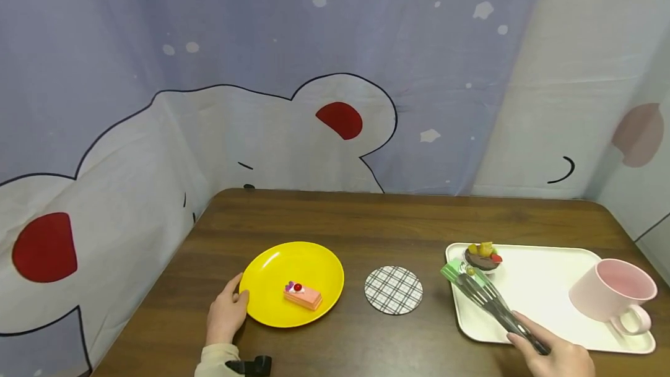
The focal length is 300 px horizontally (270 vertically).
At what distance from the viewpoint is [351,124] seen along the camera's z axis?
26.65 inches

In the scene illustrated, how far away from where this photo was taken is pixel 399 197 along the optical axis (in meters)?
0.81

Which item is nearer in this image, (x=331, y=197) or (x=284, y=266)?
(x=284, y=266)

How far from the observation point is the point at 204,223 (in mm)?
763

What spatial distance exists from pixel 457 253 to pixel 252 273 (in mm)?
412

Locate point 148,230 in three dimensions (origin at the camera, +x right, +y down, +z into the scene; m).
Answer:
(-0.379, 0.095, 0.631)

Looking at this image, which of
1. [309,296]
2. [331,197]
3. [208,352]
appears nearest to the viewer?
[208,352]

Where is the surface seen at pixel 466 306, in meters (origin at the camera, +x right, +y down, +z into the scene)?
(0.236, 0.233, 0.525)

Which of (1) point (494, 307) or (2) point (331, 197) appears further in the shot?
(2) point (331, 197)

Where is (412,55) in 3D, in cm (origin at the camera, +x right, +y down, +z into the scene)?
(14.5, -27.4, 57.1)

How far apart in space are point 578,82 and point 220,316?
2.645 ft

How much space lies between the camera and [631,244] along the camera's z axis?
24.76 inches

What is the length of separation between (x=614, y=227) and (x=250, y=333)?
82.2 centimetres

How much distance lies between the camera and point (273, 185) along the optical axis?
2.803 ft

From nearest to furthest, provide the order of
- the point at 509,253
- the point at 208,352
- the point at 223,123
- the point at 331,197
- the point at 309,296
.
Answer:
1. the point at 208,352
2. the point at 309,296
3. the point at 509,253
4. the point at 223,123
5. the point at 331,197

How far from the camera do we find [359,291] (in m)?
0.57

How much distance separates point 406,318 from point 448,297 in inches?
3.86

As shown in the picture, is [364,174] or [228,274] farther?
[364,174]

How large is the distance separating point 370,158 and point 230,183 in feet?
1.29

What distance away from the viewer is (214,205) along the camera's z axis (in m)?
0.82

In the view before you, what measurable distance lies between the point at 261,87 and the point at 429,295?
575 mm

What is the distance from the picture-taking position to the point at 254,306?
0.55 meters

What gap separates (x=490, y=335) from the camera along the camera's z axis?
48.5 centimetres
